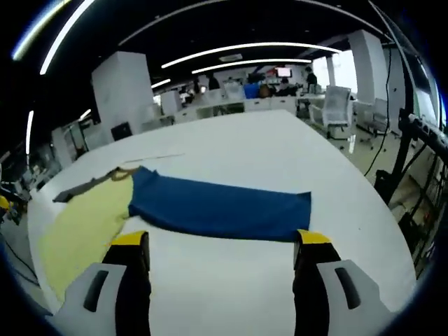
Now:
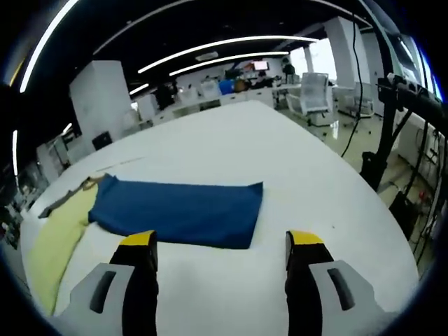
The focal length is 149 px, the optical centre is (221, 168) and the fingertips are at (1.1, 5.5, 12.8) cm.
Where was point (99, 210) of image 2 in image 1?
[141, 204]
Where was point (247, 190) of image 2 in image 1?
[297, 197]
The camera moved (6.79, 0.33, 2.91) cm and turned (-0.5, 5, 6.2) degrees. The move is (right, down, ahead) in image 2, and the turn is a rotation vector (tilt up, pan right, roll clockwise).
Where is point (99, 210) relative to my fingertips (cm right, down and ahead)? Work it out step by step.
Same point in image 1: (141, 204)
Lens distortion: too large to triangulate
Depth ~ 20.5 cm
Right of the camera ~ -23.2 cm
Down from the camera ~ 8.0 cm
From the fingertips = (right, down, depth) - fingertips = (-23.2, 8.0, 20.5) - (1.1, 5.5, 12.8) = (-24.3, 2.5, 7.7) cm
Between the fingers? no
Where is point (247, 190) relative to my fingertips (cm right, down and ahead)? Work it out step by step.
Same point in image 1: (297, 197)
Lens distortion: too large to triangulate
Depth ~ 18.4 cm
Right of the camera = (x - centre x) * depth / focal length = (247 - 221) * 18.4 / 149 = 3.2 cm
Down from the camera = (y - centre y) * depth / focal length = (190 - 168) * 18.4 / 149 = 2.7 cm
From the fingertips = (right, down, depth) - fingertips = (3.2, 2.7, 18.4) - (1.1, 5.5, 12.8) = (2.1, -2.8, 5.6) cm
Between the fingers? no
